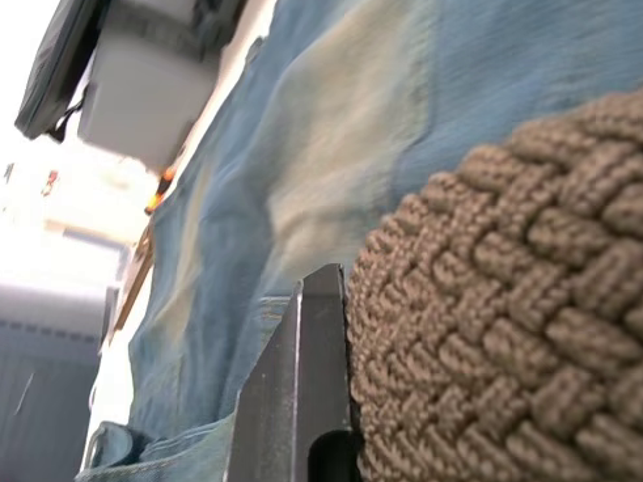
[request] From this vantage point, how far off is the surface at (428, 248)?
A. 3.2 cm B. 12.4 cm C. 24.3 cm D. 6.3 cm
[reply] D.
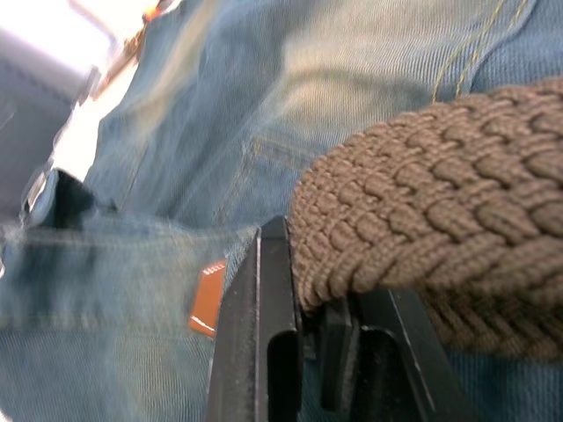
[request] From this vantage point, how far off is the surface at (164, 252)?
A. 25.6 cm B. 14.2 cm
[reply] B.
